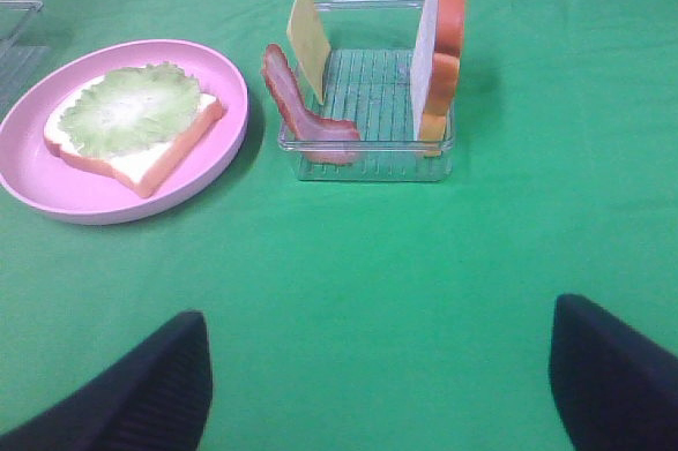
Exercise: find the lateral displacement from the fingertips to the plate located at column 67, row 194. Answer: 9.4 inches left
Relative to my fingertips, how far to the side is the bacon strip? Answer: 1.8 inches left
How far must I push the gripper forward so the fingertips line up with the bacon strip? Answer: Roughly 14.2 inches
